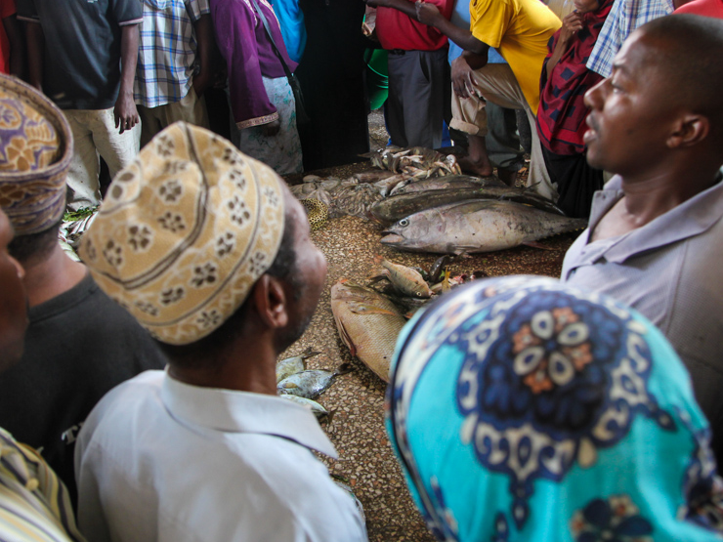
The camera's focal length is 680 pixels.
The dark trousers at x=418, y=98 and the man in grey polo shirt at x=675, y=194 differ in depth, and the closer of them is the man in grey polo shirt.
